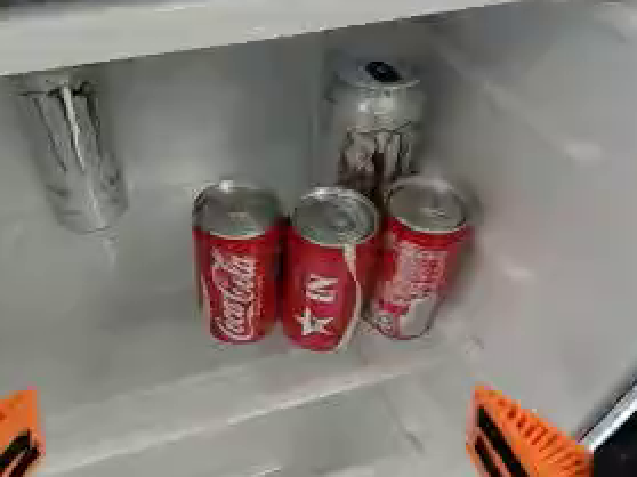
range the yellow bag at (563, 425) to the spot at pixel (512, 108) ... not found
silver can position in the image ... (377, 131)
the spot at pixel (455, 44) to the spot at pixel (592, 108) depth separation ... 6.7 cm
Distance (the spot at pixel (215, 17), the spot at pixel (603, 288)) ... 22.6 cm
